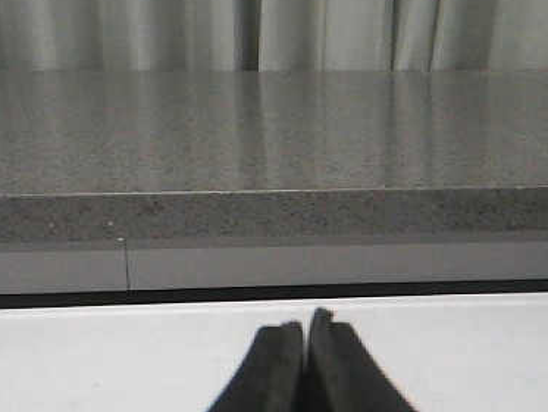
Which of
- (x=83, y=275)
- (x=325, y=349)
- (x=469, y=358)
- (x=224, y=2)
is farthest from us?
(x=224, y=2)

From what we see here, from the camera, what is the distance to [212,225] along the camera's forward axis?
56.7 cm

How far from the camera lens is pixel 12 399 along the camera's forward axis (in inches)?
18.34

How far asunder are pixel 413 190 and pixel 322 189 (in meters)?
0.072

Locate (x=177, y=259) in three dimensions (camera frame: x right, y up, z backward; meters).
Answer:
(-0.078, -0.043, -0.581)

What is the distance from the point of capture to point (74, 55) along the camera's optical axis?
1143 mm

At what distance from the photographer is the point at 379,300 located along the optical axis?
1.935ft

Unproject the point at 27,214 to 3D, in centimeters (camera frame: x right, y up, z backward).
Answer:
(-18.7, -0.6, -55.7)

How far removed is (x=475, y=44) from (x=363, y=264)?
72.5cm

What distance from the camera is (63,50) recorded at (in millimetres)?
1130

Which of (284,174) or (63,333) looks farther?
(284,174)

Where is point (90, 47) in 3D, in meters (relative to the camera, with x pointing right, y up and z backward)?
(-0.289, 0.249, -1.154)

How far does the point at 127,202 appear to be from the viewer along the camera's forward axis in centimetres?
55.8

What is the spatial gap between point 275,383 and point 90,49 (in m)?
1.127

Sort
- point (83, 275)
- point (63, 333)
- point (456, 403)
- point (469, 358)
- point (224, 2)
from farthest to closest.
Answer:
point (224, 2)
point (83, 275)
point (63, 333)
point (469, 358)
point (456, 403)

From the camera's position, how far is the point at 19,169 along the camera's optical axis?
0.618m

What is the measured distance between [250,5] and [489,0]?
396mm

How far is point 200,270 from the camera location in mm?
586

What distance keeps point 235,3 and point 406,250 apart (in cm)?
65.9

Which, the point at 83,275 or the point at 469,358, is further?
the point at 83,275

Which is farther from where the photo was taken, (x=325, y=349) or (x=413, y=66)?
(x=413, y=66)

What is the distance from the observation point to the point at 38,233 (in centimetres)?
56.3

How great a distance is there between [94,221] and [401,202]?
0.239 meters
